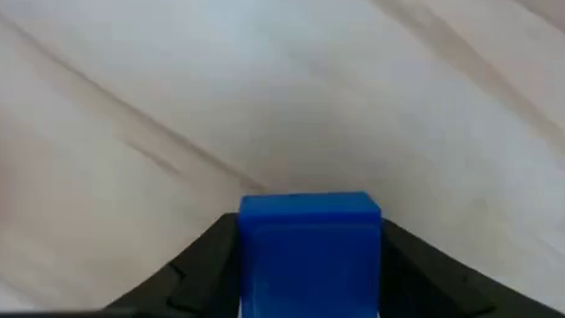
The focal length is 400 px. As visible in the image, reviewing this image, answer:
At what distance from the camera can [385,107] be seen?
0.110 meters

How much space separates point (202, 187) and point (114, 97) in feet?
0.117

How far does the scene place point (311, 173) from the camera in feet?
0.371

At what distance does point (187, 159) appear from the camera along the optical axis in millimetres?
114

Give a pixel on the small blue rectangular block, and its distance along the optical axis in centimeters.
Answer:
[308,280], 8.8 centimeters

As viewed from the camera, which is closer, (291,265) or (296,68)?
(291,265)

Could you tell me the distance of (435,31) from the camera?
4.18 inches

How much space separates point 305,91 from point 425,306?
0.062 m

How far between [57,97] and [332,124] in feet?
0.260

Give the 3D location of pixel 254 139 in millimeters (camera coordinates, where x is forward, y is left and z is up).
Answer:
(112, 8, 5)

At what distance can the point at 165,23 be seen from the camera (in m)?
0.109

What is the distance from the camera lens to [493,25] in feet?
0.346

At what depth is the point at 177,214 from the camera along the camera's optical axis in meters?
0.117

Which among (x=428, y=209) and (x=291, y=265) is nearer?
(x=291, y=265)

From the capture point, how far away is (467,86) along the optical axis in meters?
0.108

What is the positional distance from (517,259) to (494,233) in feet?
0.034

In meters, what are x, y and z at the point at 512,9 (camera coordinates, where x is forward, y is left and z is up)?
(0.105, -0.059, 0.039)
